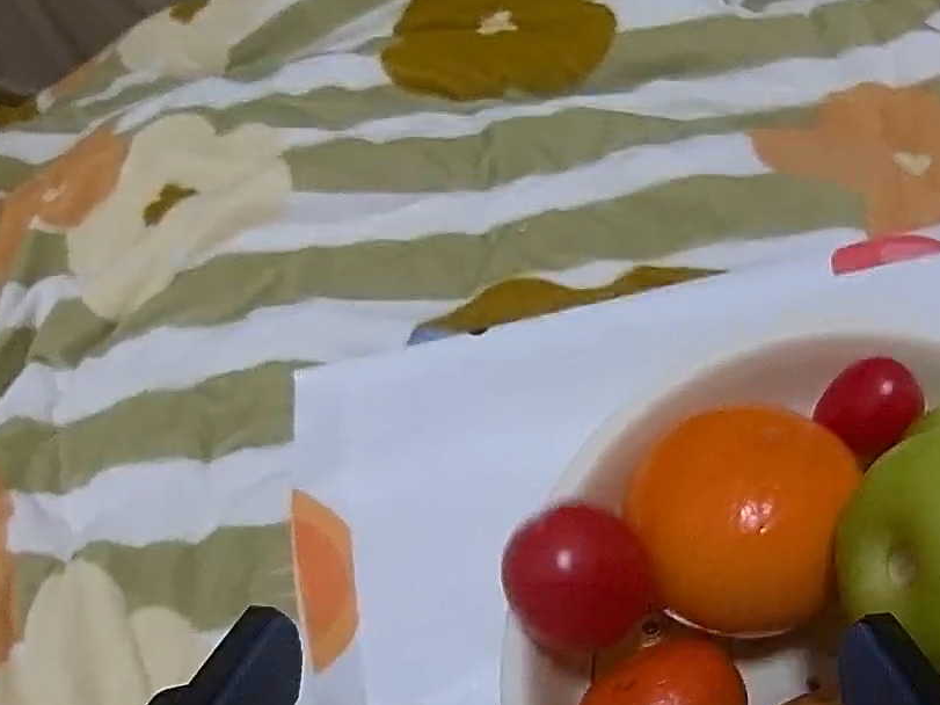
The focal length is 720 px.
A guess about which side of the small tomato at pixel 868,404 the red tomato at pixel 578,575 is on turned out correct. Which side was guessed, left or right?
left

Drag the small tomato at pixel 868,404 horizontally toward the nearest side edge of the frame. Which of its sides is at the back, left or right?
left

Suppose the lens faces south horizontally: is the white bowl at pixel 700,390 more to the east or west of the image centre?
west

